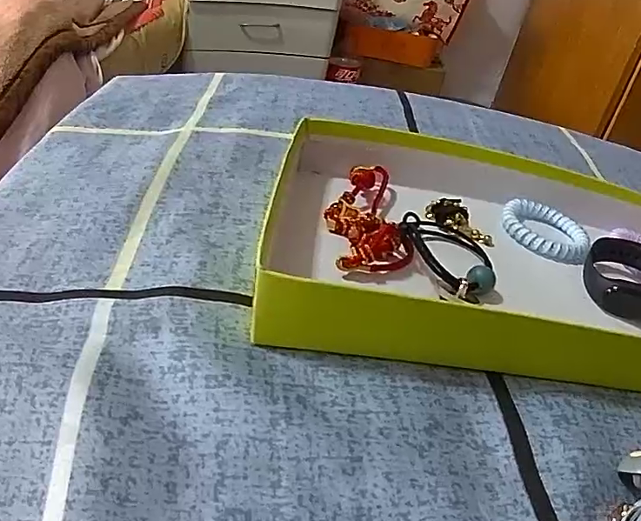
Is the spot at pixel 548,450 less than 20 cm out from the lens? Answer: yep
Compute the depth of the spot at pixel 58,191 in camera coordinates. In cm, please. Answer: 27.4 cm
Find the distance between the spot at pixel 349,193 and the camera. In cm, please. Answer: 27.6 cm
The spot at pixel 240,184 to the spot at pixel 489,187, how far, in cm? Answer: 14.5 cm
